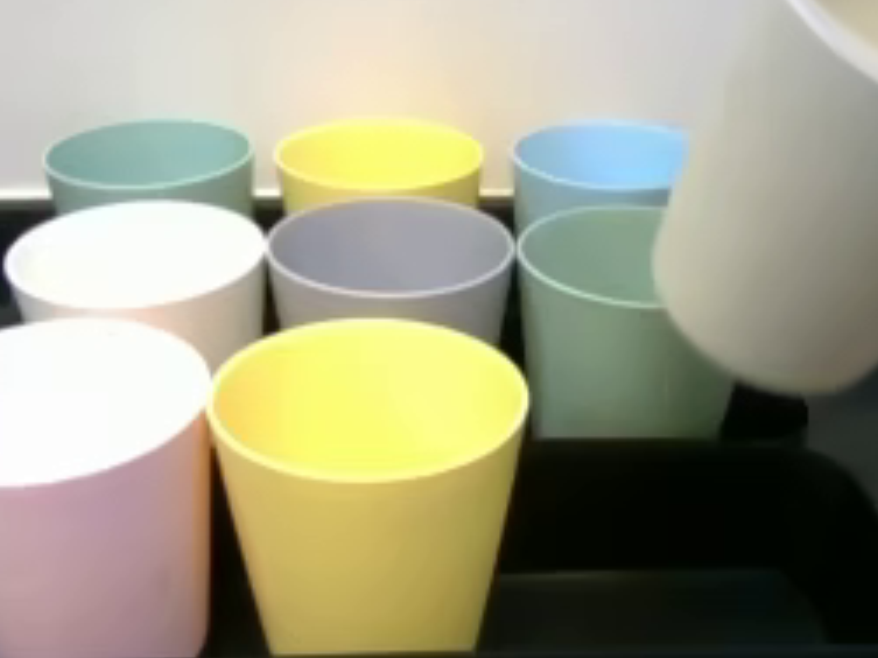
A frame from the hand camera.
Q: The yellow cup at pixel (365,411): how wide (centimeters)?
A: 6.5 centimetres
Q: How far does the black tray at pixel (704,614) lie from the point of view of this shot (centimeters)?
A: 33.5 centimetres
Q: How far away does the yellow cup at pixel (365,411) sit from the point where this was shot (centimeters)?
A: 29.9 centimetres
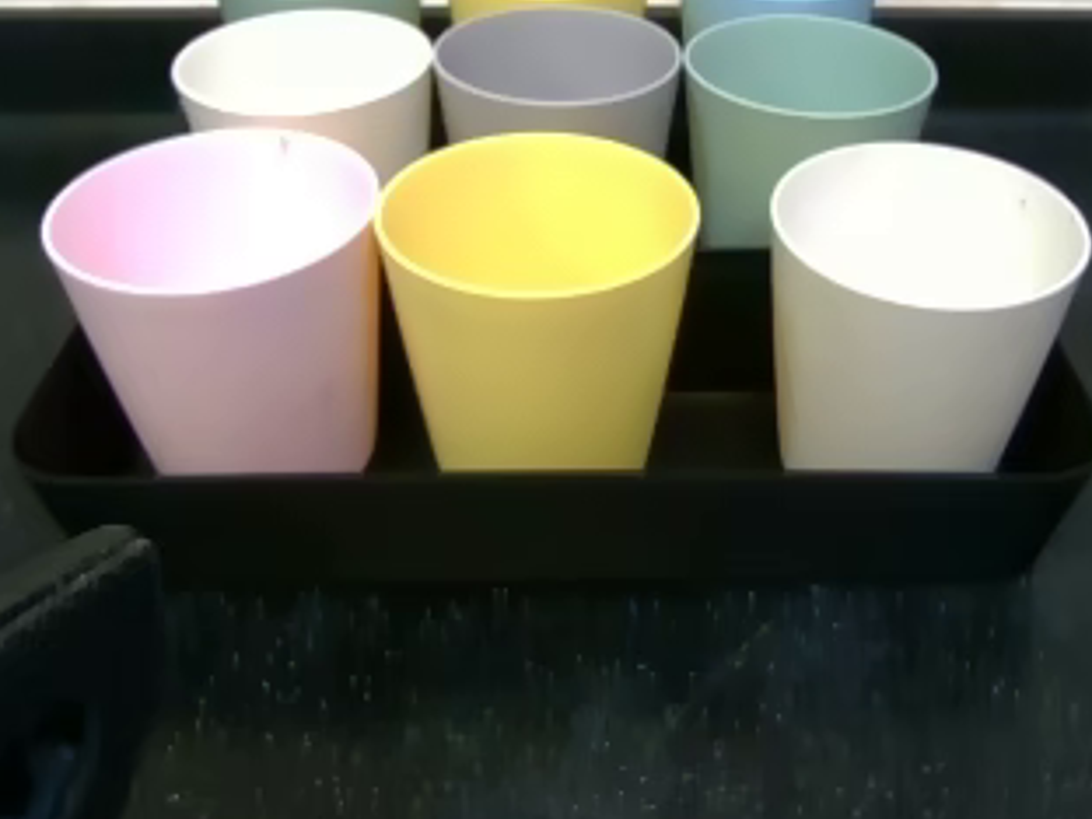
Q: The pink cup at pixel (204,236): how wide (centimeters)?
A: 6.5 centimetres
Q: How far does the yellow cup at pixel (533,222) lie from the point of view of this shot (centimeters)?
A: 29.9 centimetres
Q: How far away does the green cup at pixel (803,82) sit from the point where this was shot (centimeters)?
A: 36.7 centimetres
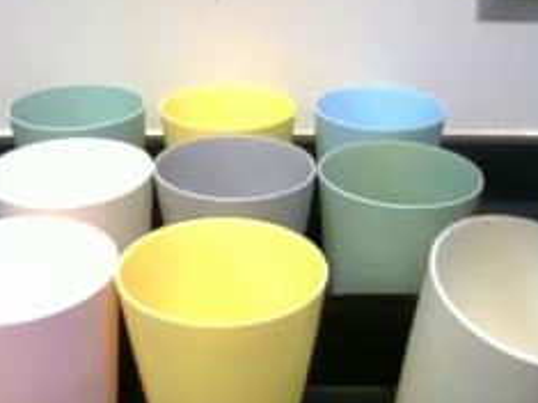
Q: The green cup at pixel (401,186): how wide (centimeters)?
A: 6.4 centimetres
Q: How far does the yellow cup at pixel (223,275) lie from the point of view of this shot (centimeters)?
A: 29.9 centimetres
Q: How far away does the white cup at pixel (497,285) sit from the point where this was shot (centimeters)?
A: 28.7 centimetres
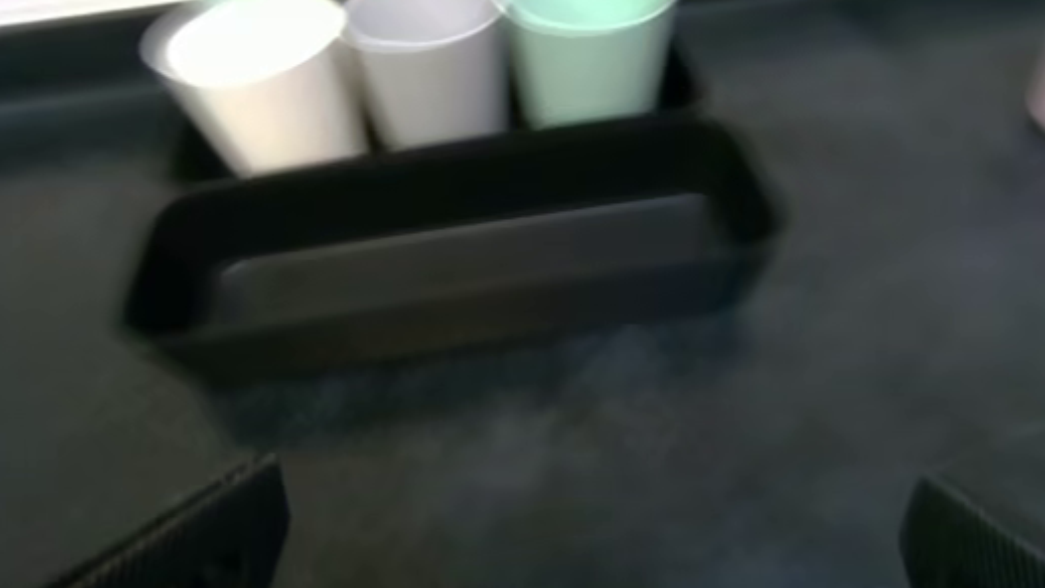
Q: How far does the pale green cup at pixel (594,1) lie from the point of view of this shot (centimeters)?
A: 32.1 centimetres
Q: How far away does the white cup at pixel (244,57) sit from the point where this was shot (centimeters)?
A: 30.5 centimetres
